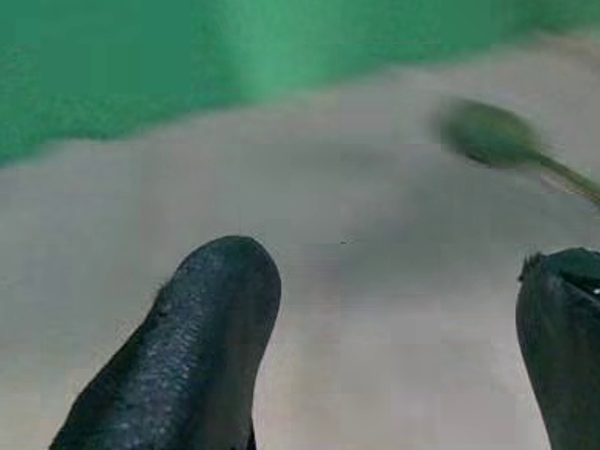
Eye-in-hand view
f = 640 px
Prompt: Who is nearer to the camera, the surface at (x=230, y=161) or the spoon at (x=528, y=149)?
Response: spoon at (x=528, y=149)

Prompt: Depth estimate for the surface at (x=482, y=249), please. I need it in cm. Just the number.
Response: 27

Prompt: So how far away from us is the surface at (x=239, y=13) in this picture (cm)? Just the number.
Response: 38

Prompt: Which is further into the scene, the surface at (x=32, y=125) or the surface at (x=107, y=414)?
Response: surface at (x=32, y=125)

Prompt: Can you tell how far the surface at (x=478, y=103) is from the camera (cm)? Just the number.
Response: 35

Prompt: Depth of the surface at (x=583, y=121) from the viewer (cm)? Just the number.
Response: 33

